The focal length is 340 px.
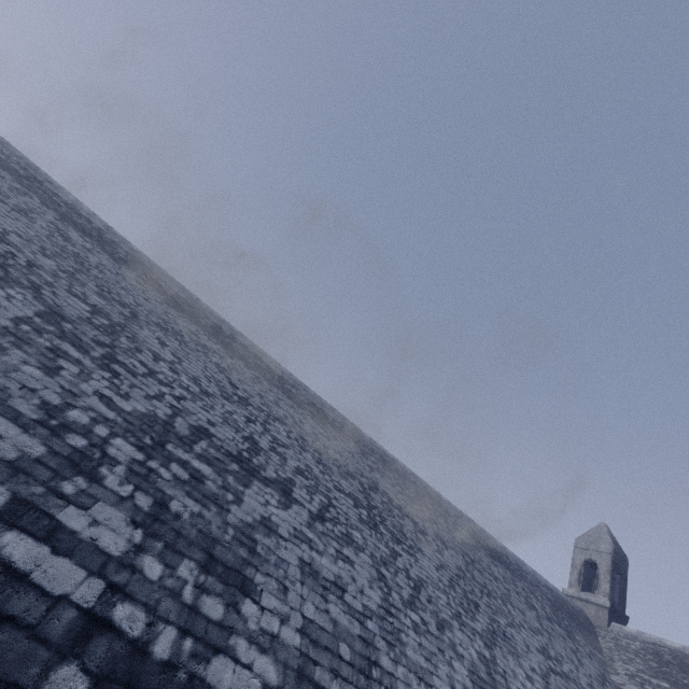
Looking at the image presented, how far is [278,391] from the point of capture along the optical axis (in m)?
10.4

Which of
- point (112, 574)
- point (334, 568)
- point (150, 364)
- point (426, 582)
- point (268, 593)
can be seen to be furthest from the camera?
point (426, 582)

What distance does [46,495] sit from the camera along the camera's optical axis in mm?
3832

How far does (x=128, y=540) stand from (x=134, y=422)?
78.2 inches

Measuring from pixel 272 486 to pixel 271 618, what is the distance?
2.33m

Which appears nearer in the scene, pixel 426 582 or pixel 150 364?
pixel 150 364

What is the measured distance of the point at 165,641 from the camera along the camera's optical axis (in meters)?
3.59

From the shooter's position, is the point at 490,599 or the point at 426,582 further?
the point at 490,599

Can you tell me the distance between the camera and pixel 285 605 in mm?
4867

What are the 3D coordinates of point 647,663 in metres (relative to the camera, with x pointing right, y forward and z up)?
(9.90, 11.26, -10.43)

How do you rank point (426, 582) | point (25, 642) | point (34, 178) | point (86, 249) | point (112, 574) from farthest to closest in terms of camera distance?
point (34, 178) > point (86, 249) > point (426, 582) > point (112, 574) > point (25, 642)

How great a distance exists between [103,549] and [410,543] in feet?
23.2

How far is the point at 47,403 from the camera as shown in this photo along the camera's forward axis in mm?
4730

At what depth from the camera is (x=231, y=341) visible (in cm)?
1076

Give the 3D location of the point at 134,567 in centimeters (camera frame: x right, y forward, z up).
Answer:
(-238, 390, -253)

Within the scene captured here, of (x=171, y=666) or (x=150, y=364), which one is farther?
(x=150, y=364)

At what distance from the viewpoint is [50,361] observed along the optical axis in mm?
5328

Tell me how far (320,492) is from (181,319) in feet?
19.9

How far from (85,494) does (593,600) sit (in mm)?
19012

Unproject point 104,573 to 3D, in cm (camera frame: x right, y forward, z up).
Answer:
(-255, 367, -244)

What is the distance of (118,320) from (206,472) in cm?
412

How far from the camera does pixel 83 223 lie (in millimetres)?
9836

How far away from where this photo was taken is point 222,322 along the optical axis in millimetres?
11031
